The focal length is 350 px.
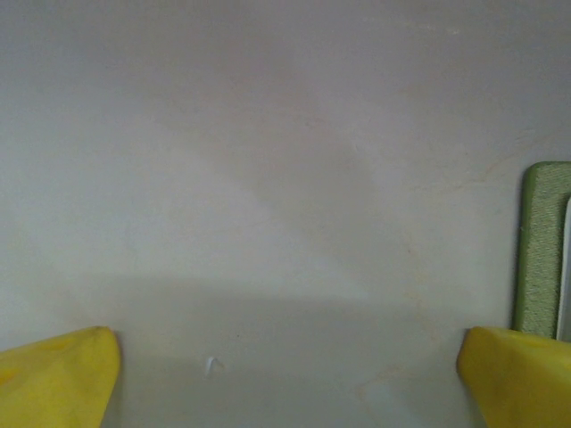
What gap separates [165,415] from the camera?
0.097m

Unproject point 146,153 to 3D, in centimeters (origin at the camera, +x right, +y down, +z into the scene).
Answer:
(-3.7, -1.6, 9.3)

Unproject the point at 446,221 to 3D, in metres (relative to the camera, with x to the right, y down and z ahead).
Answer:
(0.041, 0.002, 0.090)

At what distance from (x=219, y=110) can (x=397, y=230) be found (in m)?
0.056

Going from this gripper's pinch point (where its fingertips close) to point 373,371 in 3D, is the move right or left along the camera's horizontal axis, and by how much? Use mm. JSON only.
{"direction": "right", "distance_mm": 22}

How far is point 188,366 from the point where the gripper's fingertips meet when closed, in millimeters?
29

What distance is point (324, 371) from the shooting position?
0.094 metres

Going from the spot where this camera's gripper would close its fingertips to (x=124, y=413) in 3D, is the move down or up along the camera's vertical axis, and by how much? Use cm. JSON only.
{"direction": "down", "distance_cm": 2.1}

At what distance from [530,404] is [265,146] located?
0.081 metres

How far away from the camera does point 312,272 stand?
0.303 ft

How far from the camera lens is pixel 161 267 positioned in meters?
0.095

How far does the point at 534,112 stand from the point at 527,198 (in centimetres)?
2.1

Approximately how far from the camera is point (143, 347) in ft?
0.316

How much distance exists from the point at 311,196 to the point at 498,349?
0.186ft

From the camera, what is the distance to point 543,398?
67 mm

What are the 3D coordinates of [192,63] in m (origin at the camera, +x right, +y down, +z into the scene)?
(-0.024, -0.039, 0.091)

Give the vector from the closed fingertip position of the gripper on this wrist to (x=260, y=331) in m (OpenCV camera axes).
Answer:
(-0.008, -0.003, 0.001)

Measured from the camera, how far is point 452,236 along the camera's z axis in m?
0.090

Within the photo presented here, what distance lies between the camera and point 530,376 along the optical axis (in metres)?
0.071

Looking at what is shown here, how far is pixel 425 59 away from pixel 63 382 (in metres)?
0.112

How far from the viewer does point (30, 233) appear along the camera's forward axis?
3.79 inches

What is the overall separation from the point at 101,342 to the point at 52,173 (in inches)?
1.87
